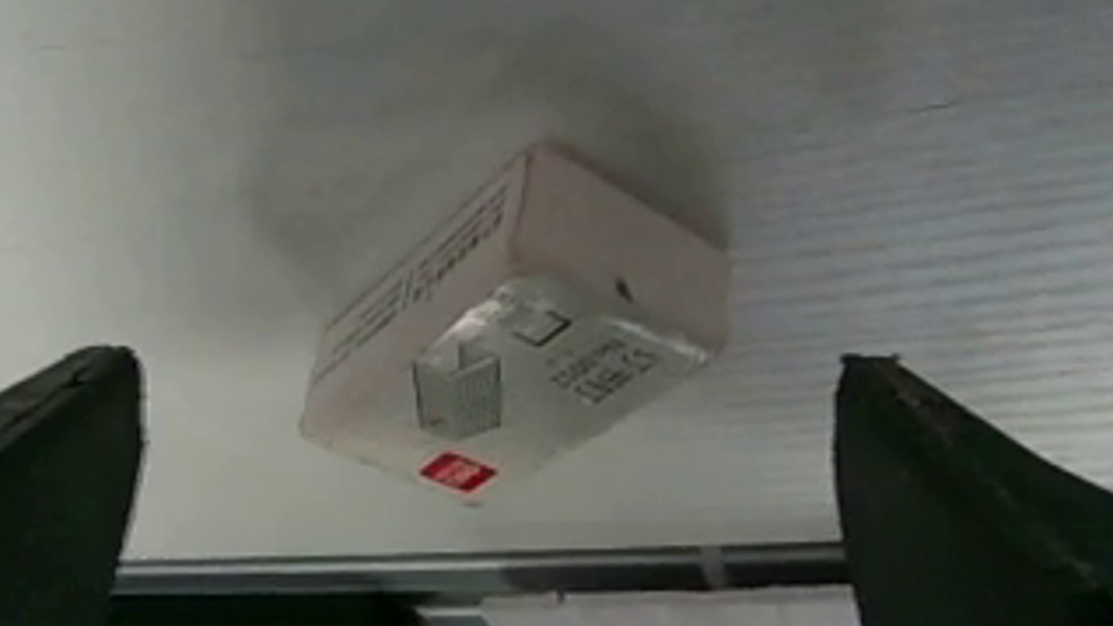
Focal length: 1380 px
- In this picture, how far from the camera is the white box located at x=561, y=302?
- 157 millimetres.
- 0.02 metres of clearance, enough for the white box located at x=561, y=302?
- No.
